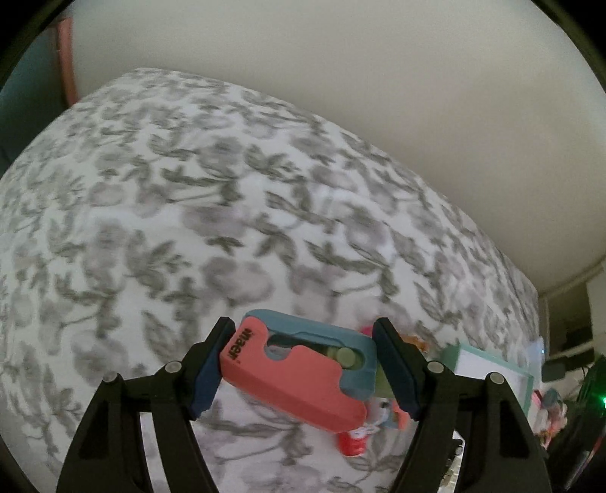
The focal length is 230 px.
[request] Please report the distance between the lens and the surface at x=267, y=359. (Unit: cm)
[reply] 9.1 cm, roughly.
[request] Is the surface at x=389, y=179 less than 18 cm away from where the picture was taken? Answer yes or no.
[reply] No
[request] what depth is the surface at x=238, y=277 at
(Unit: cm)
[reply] It's roughly 21.3 cm from the lens.
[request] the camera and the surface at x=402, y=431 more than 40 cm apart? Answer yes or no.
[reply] No
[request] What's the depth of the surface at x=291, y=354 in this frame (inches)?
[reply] The depth is 3.7 in.
